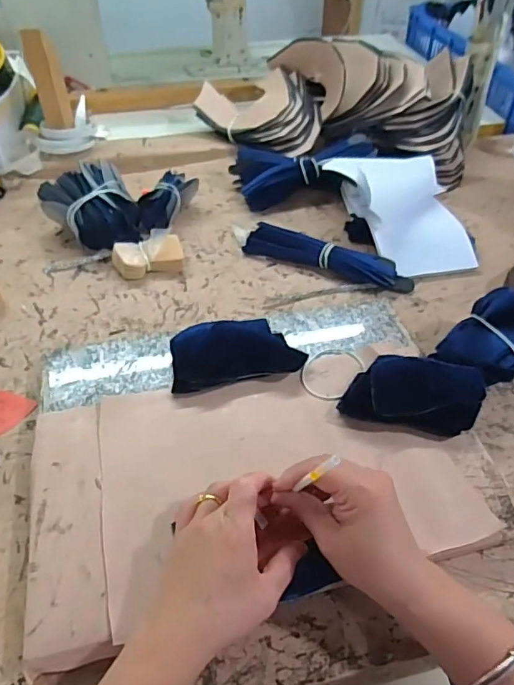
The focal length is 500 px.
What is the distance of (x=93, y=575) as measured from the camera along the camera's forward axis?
0.374m

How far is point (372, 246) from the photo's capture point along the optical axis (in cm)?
69.1

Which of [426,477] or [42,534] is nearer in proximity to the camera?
[42,534]

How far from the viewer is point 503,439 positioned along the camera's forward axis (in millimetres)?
488

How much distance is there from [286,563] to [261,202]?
543 mm

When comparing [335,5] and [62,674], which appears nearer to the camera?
[62,674]

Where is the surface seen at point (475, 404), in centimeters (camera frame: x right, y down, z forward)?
(21.0, 5.9, 47.4)

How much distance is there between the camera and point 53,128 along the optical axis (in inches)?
31.11

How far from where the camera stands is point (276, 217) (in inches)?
29.02

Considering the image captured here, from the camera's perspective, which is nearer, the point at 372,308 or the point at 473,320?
the point at 473,320

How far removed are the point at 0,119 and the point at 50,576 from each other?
0.670 meters

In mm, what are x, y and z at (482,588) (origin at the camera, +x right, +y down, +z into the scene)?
(182, 198, 393)

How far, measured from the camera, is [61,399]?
0.491 m

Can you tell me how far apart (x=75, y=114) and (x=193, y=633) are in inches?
31.32

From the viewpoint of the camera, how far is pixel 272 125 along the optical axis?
827 millimetres

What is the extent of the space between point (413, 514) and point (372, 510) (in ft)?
0.344

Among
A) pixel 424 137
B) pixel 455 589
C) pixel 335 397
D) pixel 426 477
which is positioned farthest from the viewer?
pixel 424 137

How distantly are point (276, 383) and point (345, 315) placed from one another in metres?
0.137

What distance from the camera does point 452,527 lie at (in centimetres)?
40.4

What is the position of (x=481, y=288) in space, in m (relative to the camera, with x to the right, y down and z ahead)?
(0.289, -0.069, 0.642)

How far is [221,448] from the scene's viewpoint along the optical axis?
0.452m

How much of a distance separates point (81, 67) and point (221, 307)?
0.628m

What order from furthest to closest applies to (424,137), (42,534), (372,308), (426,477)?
(424,137) → (372,308) → (426,477) → (42,534)
